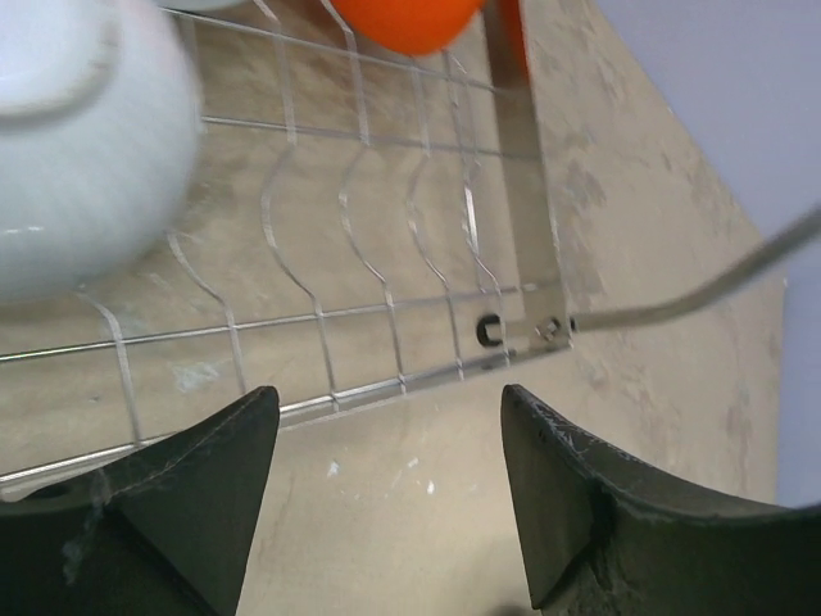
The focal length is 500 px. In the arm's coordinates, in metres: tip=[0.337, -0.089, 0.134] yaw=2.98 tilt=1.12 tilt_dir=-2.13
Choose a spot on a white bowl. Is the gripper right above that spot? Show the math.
White bowl: pixel (100, 105)
Where the gripper would land: (243, 393)
Gap right in the image ~ -0.078 m
Gap up in the image ~ 0.067 m
Image right, in the arm's axes = (cos(yaw), sin(yaw)) = (cos(2.98), sin(2.98)) = (-0.987, 0.161)
Image up, in the arm's axes = (-sin(yaw), cos(yaw)) = (-0.161, -0.987)
Move = gap right * image right + gap up * image up = -0.078 * (-0.987, 0.161) + 0.067 * (-0.161, -0.987) = (0.066, -0.079) m
Target = tip + move = (0.337, -0.089) + (0.066, -0.079) = (0.403, -0.168) m
Distance to move = sqrt(0.066**2 + (-0.079)**2) = 0.103 m
Lined up (within 0.02 m)? 0.103 >= 0.02, so no
